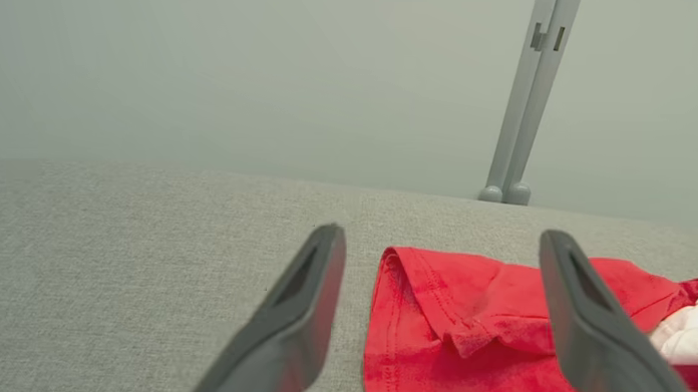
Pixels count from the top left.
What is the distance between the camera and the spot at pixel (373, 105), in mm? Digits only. 689
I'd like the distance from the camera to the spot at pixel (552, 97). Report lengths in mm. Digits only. 699
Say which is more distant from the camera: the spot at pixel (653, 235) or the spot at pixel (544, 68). spot at pixel (544, 68)
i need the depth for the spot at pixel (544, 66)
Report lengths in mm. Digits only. 675
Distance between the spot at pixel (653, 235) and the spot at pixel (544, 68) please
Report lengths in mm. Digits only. 329
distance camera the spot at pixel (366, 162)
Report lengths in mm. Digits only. 730
